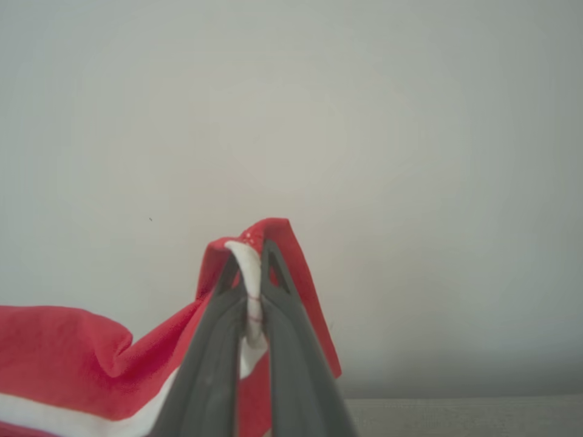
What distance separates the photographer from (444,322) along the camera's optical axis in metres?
0.368

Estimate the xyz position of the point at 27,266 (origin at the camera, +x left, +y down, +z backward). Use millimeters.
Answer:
(518, 93, -527)

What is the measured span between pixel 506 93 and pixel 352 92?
12.5cm

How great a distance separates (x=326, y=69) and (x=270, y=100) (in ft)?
0.196

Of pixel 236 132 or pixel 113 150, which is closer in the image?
pixel 236 132

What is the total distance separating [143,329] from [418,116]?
54.5cm

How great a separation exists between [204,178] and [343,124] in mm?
172

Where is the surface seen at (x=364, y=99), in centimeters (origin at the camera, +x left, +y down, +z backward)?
(-6.6, -10.9, -28.7)

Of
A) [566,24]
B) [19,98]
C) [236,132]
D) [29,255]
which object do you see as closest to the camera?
[566,24]

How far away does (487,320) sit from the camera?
353mm

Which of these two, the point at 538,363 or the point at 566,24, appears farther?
the point at 538,363

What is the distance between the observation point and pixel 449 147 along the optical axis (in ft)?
0.945

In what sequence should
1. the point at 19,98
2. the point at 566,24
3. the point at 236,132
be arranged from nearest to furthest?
the point at 566,24 < the point at 236,132 < the point at 19,98

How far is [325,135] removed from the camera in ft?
1.011

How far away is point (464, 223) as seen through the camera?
0.313m

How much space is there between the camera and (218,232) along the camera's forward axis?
0.387m

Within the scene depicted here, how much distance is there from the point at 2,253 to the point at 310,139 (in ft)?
2.110

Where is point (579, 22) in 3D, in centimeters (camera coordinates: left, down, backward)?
(-21.4, -14.6, -23.3)

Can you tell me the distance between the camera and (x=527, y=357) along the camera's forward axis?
36.3 cm

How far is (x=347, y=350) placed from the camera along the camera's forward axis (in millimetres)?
427

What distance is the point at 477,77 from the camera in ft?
0.859

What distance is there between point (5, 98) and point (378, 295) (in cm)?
56.3
